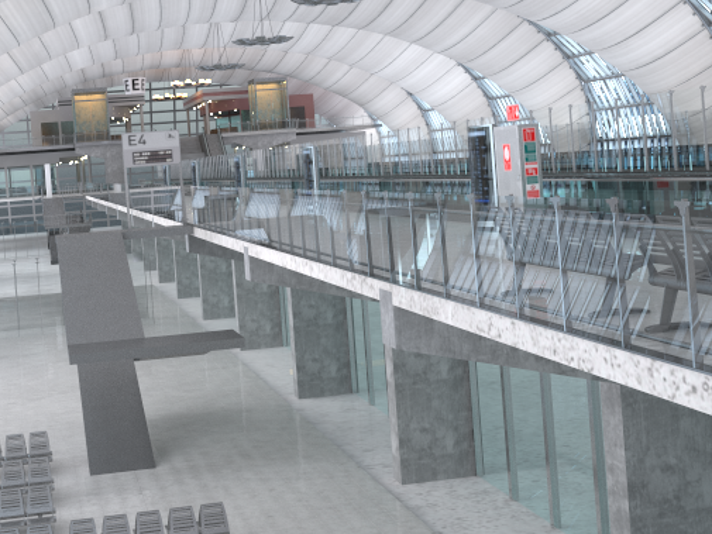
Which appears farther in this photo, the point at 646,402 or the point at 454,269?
the point at 646,402

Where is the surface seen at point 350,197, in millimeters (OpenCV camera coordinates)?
(-75, -890, 16069)

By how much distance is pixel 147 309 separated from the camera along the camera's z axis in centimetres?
5323

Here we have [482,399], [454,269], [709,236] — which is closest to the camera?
[709,236]

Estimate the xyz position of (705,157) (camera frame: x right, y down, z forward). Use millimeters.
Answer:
(5374, -1711, 19596)

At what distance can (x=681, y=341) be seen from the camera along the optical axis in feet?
26.8

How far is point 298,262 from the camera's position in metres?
19.7

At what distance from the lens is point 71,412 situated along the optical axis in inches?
1364

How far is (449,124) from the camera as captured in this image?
102 feet

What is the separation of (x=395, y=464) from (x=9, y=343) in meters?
28.6

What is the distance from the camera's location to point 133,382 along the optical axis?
31.0 metres

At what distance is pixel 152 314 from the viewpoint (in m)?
53.3

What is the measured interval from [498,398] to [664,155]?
595 cm

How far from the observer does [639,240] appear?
8.55 meters

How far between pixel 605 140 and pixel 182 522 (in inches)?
396

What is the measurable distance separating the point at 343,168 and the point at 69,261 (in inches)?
541

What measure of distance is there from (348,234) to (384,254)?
5.40 feet

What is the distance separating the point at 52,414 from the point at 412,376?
13229 mm

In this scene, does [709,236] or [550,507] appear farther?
[550,507]

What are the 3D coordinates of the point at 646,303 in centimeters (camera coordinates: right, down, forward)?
(193, 24, 855)

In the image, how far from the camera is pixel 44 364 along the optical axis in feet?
144

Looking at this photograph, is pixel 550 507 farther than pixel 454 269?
Yes

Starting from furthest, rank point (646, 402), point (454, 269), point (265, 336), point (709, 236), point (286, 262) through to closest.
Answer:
1. point (265, 336)
2. point (286, 262)
3. point (646, 402)
4. point (454, 269)
5. point (709, 236)
